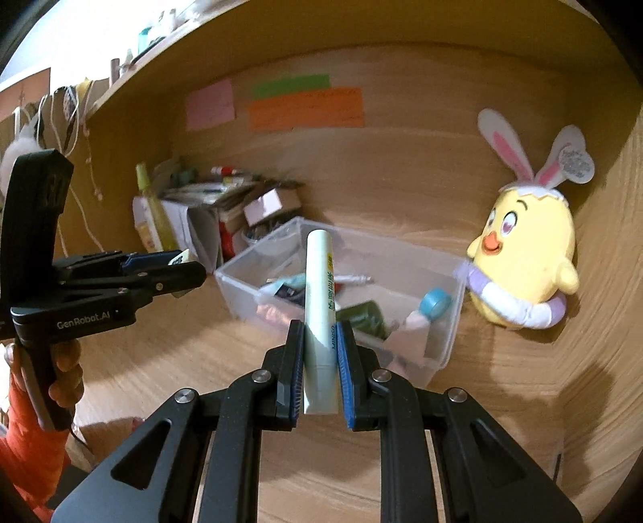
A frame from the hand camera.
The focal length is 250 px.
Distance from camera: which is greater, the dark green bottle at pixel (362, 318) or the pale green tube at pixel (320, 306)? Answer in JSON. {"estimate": "dark green bottle"}
